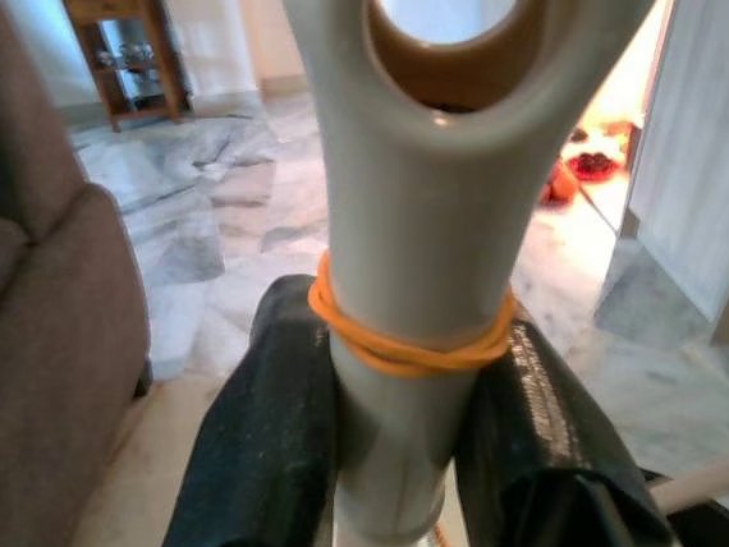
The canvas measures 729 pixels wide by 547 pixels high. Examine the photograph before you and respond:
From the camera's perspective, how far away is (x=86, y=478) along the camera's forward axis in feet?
2.663

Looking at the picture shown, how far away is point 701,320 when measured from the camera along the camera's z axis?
1.089 meters

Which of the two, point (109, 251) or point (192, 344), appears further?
point (192, 344)

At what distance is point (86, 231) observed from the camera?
2.817 feet

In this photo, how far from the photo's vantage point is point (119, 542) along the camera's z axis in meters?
0.851

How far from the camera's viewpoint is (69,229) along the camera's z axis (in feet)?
2.771

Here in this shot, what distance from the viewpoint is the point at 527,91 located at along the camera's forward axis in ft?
0.226

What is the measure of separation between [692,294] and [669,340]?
12.6 cm

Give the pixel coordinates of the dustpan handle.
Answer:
[418, 214]

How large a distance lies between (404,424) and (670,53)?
1.260 m

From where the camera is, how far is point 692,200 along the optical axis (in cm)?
104.7

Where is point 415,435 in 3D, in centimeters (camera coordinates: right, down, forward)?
(0.7, 2.2, 7.2)

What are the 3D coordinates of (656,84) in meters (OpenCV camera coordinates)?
(0.625, -0.404, 1.123)

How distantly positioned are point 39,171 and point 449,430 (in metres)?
0.956

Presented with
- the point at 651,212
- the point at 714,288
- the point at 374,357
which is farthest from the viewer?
the point at 651,212

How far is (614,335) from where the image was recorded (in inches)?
42.87

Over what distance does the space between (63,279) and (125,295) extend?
125 millimetres

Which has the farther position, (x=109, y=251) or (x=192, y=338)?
(x=192, y=338)
